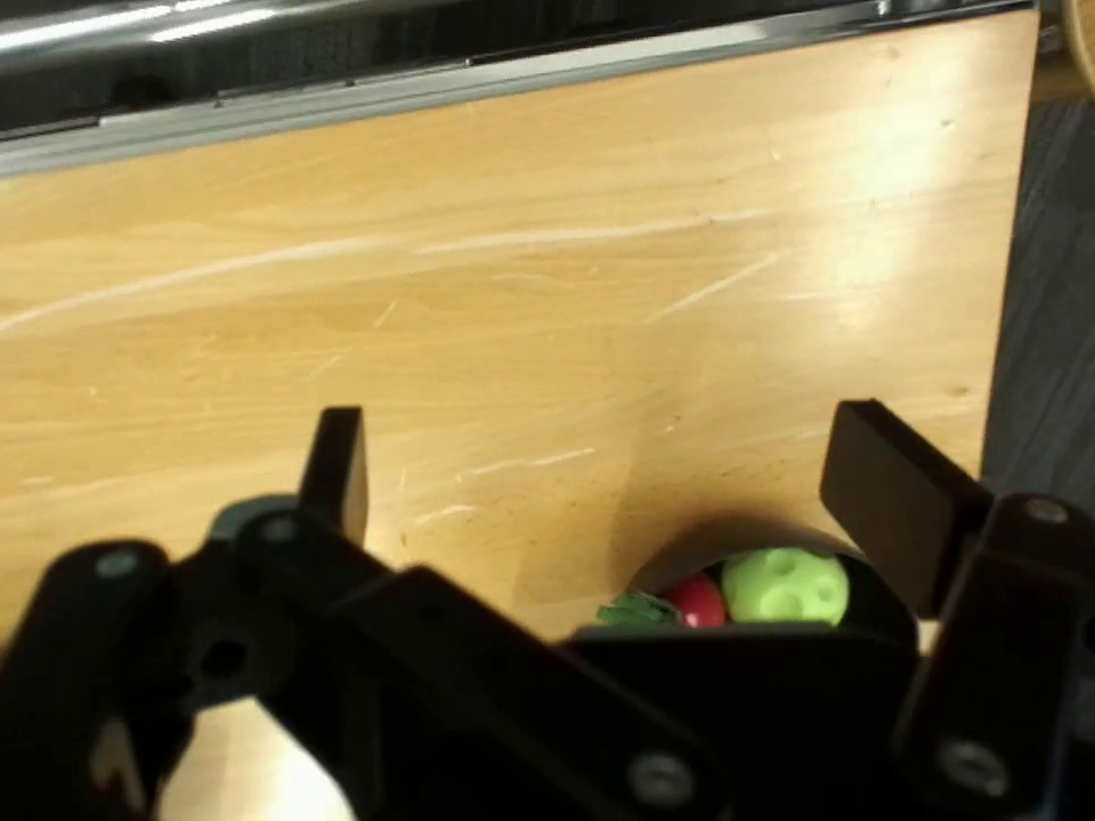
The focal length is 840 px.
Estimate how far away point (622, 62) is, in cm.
38.2
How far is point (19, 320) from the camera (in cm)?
41.4
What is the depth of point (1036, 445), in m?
1.503
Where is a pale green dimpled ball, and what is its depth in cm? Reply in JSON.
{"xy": [785, 585], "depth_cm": 43.4}
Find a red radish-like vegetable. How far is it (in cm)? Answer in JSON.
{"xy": [694, 594], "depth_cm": 45.1}
